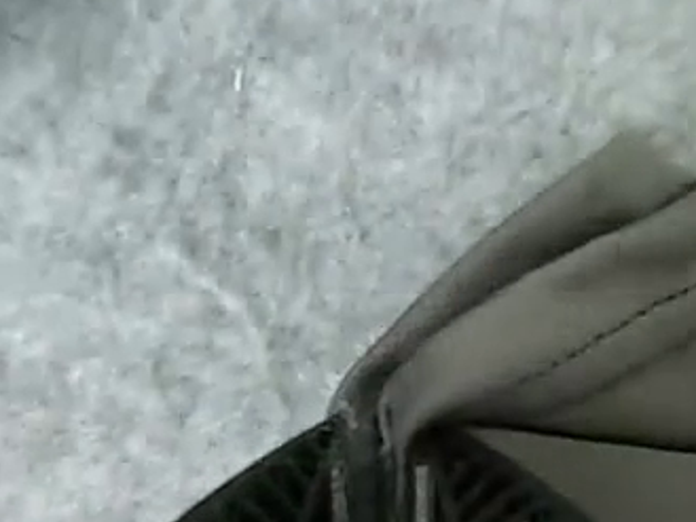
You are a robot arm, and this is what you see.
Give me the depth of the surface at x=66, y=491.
14.8cm
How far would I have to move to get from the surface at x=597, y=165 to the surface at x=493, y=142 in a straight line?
1.6cm
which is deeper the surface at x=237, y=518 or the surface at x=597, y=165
the surface at x=597, y=165
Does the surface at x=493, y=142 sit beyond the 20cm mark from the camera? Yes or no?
no
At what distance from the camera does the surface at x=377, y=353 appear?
14.5cm
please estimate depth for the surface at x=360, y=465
12.4cm
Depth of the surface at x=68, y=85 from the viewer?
13.8cm
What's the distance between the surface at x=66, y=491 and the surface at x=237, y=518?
5.1cm
